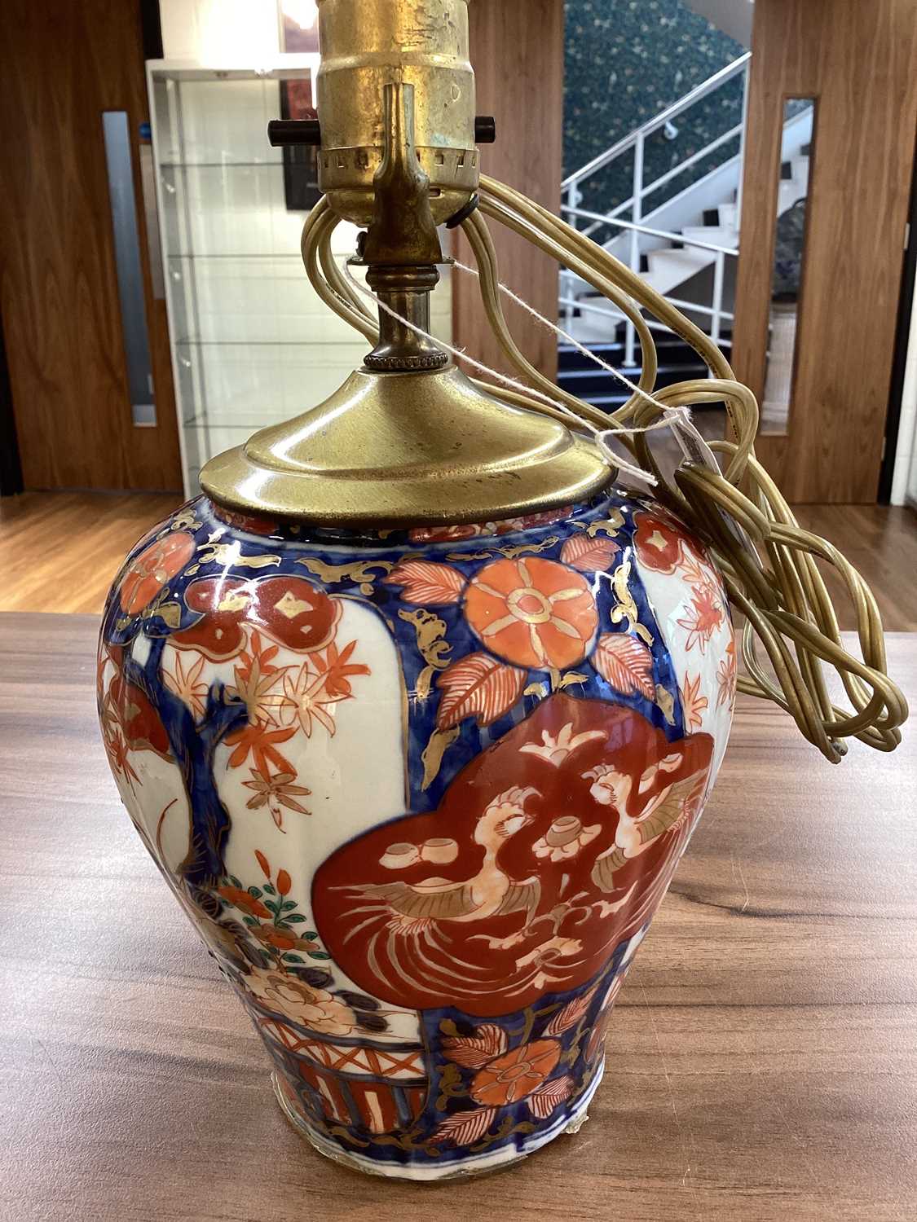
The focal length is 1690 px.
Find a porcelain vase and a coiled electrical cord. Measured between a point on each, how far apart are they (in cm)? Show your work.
Porcelain vase: at (421, 798), depth ≈ 43.0 cm
Coiled electrical cord: at (698, 490), depth ≈ 46.7 cm
Gap across the image ≈ 11.1 cm
Depth gap = 46.7 - 43.0 = 3.7 cm
Total distance = √(gap across the image² + depth gap²) = √(11.1² + 3.7²) = 11.7 cm
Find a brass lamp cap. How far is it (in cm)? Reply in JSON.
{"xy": [406, 457], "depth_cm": 44.0}
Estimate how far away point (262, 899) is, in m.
0.44
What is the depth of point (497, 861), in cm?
43.4
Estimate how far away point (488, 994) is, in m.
0.45
